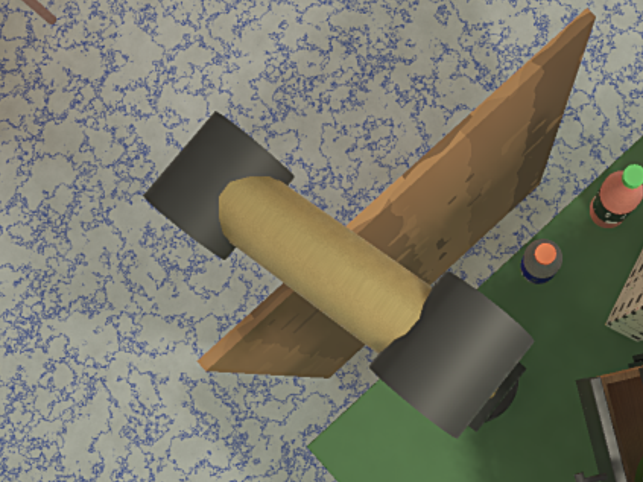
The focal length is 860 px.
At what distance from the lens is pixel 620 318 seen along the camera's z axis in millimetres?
1180

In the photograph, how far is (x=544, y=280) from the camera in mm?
1298

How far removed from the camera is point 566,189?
2296 mm

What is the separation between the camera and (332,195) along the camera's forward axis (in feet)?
7.890

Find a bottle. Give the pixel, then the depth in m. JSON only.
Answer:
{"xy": [617, 196], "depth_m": 1.185}

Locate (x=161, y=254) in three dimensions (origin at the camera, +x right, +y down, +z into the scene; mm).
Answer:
(-430, 39, 2458)

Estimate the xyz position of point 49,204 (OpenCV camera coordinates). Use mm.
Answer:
(-742, -98, 2537)

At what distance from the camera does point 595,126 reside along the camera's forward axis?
2311 mm

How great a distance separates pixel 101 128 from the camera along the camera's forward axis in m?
2.550

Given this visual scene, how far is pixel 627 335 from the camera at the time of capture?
4.259 feet

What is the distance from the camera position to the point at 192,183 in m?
0.908
